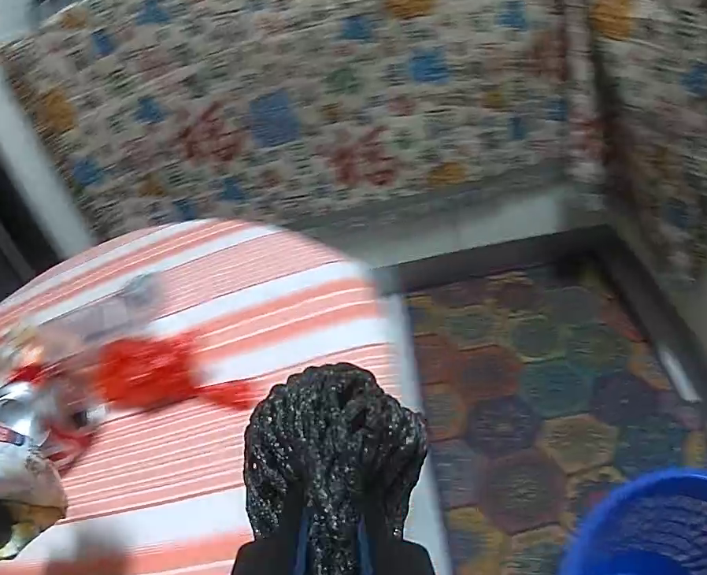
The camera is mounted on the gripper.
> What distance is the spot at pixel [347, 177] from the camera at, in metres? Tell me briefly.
The spot at pixel [347, 177] sits about 0.843 m away.
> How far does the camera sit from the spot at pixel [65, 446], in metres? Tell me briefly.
The spot at pixel [65, 446] sits about 0.280 m away.
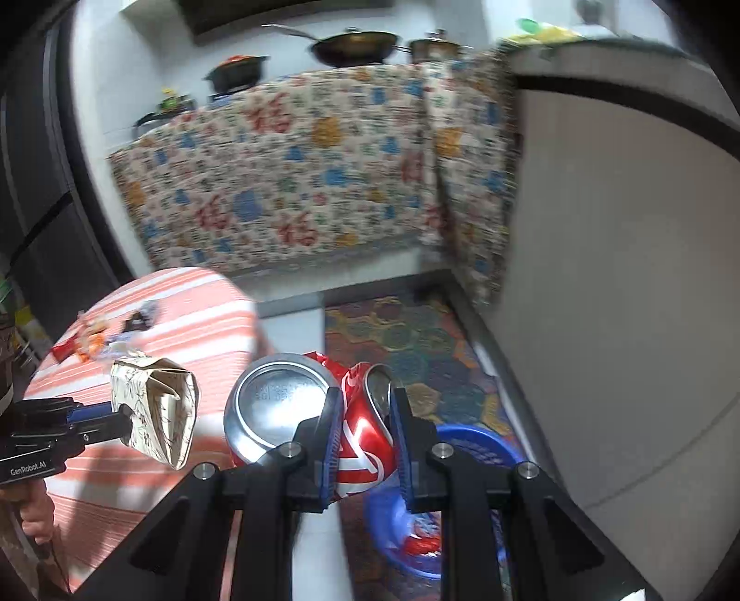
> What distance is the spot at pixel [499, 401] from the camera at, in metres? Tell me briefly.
The spot at pixel [499, 401] sits about 0.674 m away.
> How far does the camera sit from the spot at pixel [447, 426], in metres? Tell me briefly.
The spot at pixel [447, 426] sits about 0.421 m away.
